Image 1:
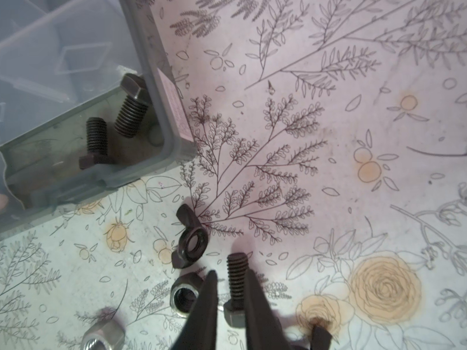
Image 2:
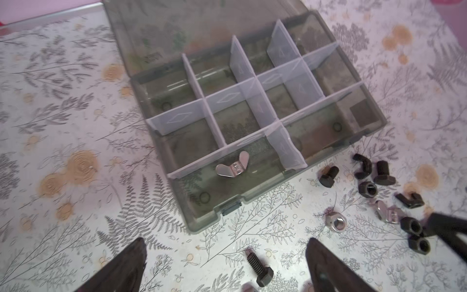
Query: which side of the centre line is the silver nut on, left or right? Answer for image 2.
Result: right
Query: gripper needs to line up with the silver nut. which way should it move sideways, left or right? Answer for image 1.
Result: left
